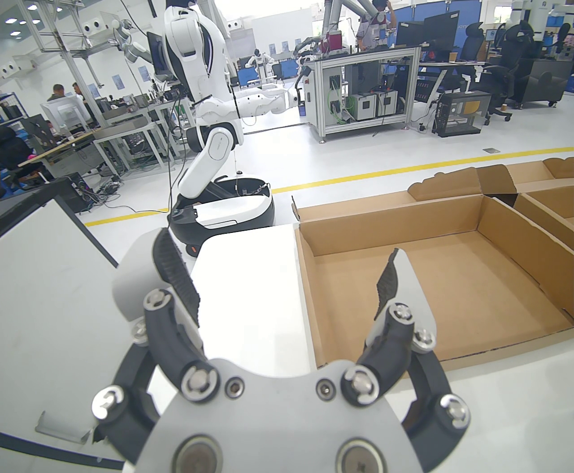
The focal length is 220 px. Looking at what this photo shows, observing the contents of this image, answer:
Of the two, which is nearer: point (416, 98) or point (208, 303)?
point (208, 303)

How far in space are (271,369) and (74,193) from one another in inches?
135.45

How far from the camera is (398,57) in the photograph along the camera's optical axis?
2.397 metres

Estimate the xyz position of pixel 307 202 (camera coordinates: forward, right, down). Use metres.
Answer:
(1.880, 0.244, -0.326)

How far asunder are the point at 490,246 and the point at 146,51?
3507 mm

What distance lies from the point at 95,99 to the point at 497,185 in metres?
4.818

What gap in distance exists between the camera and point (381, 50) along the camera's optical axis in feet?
7.817

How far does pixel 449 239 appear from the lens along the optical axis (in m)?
0.356

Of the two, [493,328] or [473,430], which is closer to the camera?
[473,430]

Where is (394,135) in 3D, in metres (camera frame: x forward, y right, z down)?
(2.679, 1.460, -1.334)

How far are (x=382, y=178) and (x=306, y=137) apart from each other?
1.593 meters

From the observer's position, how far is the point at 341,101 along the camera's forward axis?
2.733m

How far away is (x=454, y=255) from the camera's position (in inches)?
12.92

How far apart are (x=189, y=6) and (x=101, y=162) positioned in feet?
11.314

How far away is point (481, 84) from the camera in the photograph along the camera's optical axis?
2611 mm

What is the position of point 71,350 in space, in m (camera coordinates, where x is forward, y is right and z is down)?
(0.363, -0.382, 0.202)

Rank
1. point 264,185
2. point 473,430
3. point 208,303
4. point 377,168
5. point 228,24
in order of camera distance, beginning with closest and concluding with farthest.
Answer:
point 473,430 → point 208,303 → point 264,185 → point 377,168 → point 228,24

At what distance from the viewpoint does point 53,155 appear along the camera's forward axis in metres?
2.605

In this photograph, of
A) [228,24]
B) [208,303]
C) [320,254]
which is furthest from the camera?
[228,24]

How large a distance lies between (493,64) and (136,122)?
501.6cm

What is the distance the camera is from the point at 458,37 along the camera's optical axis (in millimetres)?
2871

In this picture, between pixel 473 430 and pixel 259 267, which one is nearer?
pixel 473 430

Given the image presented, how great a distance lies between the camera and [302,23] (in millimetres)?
3924
